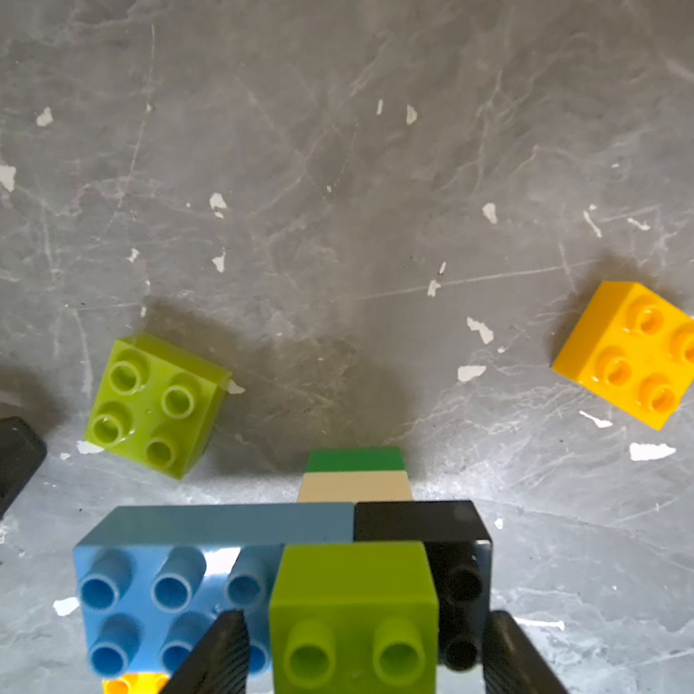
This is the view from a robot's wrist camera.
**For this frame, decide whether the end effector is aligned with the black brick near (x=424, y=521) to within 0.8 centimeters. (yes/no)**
No.

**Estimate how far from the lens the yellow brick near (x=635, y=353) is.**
Somewhere near 13.6 centimeters.

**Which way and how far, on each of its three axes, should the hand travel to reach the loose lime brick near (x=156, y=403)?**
Shift 6.2 centimeters left, 2.0 centimeters up and 5.5 centimeters forward.

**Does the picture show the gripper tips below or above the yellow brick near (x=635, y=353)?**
The gripper tips appear below the yellow brick near (x=635, y=353) in the picture.

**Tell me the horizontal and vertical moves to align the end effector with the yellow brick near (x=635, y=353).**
About 8.2 centimeters right and 3.3 centimeters up.

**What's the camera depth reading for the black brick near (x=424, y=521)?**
Roughly 10.9 centimeters from the viewpoint.

